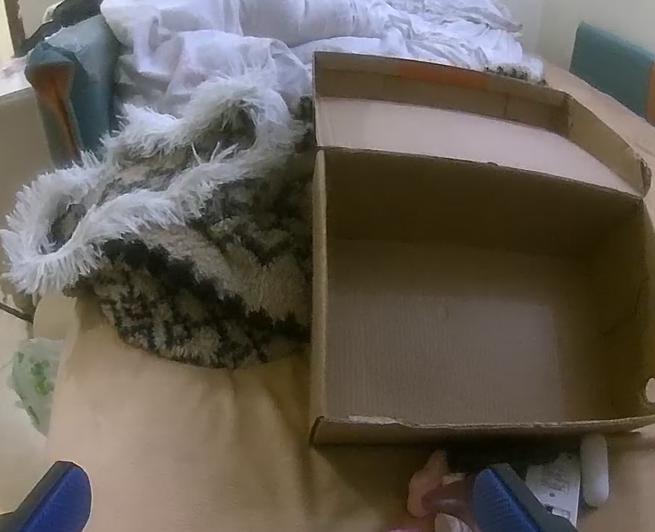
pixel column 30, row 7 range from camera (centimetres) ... 126.3
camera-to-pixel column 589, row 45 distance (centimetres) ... 132.0
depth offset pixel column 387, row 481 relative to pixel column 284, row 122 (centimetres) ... -8.3
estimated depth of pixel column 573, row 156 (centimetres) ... 38.6
